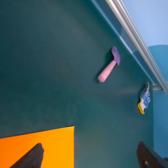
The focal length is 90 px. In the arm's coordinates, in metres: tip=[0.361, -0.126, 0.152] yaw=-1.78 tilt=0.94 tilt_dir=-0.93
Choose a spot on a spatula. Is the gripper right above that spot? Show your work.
Spatula: pixel (108, 68)
Where the gripper would land: (43, 126)
Gap right in the picture ≈ 0.183 m
Gap up in the picture ≈ 0.157 m
Picture right, in the arm's axes = (cos(yaw), sin(yaw)) = (cos(-1.78), sin(-1.78)) = (-0.208, -0.978)
Picture up, in the arm's axes = (-sin(yaw), cos(yaw)) = (0.978, -0.208)
Move = gap right · picture right + gap up · picture up = 0.183 · (-0.208, -0.978) + 0.157 · (0.978, -0.208) = (0.115, -0.212) m
Target = tip + move = (0.361, -0.126) + (0.115, -0.212) = (0.476, -0.338) m
Length of the move = √(0.115² + (-0.212)²) = 0.241 m
Lined up (within 0.02 m)? 0.241 ≥ 0.02, so no
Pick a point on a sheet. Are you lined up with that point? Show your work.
Sheet: pixel (0, 151)
Where the gripper would land: (43, 126)
Gap right in the picture ≈ -0.061 m
Gap up in the picture ≈ -0.029 m
Picture right, in the arm's axes = (cos(yaw), sin(yaw)) = (cos(-1.78), sin(-1.78)) = (-0.208, -0.978)
Picture up, in the arm's axes = (-sin(yaw), cos(yaw)) = (0.978, -0.208)
Move = gap right · picture right + gap up · picture up = -0.061 · (-0.208, -0.978) + (-0.029) · (0.978, -0.208) = (-0.016, 0.066) m
Target = tip + move = (0.361, -0.126) + (-0.016, 0.066) = (0.345, -0.060) m
Length of the move = √((-0.016)² + 0.066²) = 0.068 m
Lined up (within 0.02 m)? 0.068 ≥ 0.02, so no
